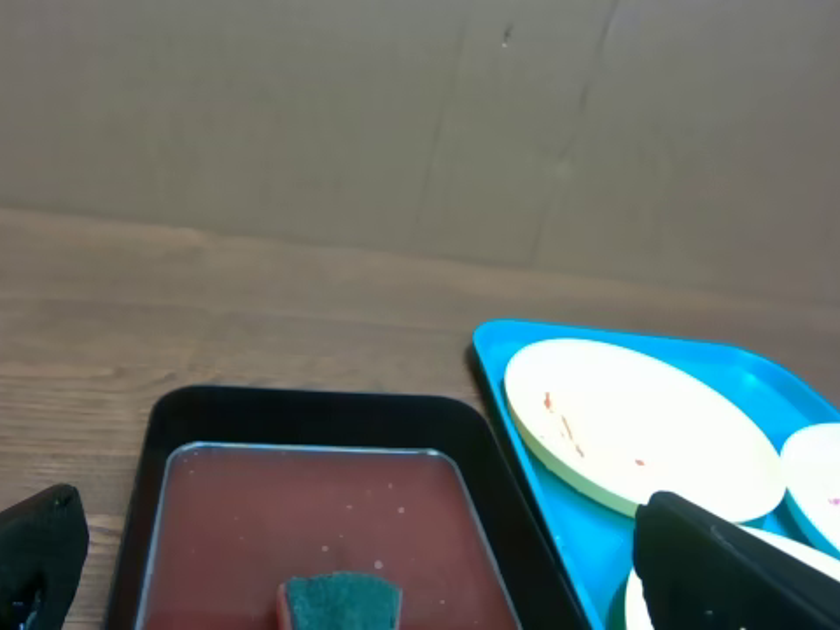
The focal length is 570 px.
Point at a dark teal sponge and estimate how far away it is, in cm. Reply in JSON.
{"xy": [343, 601], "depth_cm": 23.1}
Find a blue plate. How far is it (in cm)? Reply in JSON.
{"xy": [763, 387], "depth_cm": 50.0}
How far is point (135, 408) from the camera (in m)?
0.348
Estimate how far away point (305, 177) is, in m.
0.576
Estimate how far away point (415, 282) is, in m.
0.572
